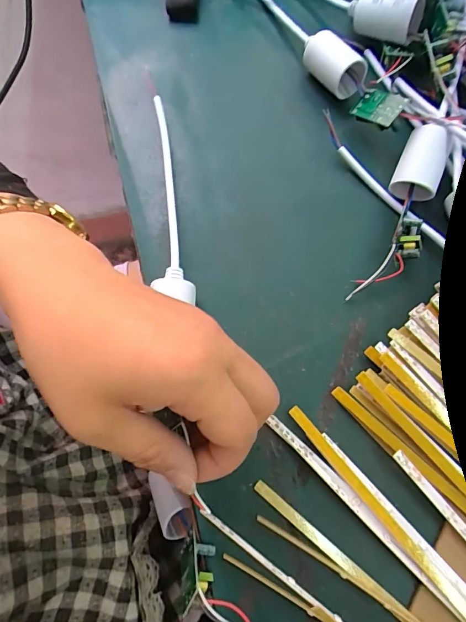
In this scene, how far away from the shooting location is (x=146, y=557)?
0.272 meters

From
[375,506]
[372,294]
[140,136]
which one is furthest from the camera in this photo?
[140,136]

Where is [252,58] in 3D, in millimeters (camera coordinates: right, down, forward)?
(15, -203, 317)

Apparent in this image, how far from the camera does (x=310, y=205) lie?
0.916ft

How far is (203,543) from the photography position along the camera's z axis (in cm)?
21.3

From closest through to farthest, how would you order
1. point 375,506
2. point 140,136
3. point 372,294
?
point 375,506, point 372,294, point 140,136

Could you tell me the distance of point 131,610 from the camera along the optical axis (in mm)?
256

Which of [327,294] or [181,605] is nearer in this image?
[327,294]

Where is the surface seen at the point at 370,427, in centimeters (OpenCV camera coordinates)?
(7.9, 6.7, 22.6)

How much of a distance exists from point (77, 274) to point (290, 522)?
17.0 cm

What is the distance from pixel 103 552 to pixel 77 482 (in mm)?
50

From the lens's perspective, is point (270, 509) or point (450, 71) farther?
point (450, 71)

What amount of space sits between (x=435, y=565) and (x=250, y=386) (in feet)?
0.471

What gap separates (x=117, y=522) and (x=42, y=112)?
0.798m

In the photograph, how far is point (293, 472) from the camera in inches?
8.88

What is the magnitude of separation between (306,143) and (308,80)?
0.056 metres

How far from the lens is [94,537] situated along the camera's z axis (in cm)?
25.1

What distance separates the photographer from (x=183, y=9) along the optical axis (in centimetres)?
31.8

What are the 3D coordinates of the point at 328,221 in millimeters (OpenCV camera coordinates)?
(67, -62, 276)

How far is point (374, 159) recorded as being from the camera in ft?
0.969

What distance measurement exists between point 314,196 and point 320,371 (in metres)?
0.126

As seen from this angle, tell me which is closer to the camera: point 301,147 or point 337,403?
point 337,403

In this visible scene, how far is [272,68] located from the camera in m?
0.312
